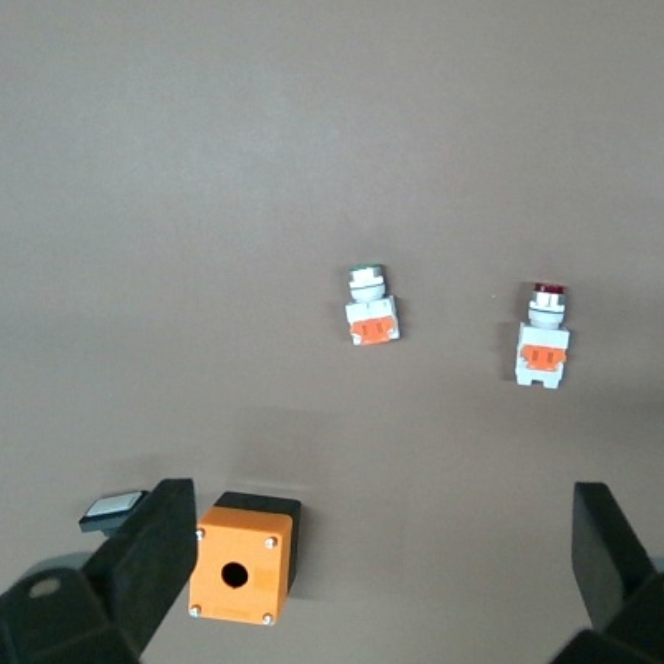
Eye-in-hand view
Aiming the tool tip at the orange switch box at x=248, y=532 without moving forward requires 12.9 cm to the left and 16.8 cm down.
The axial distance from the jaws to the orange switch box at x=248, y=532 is 32.3 cm.
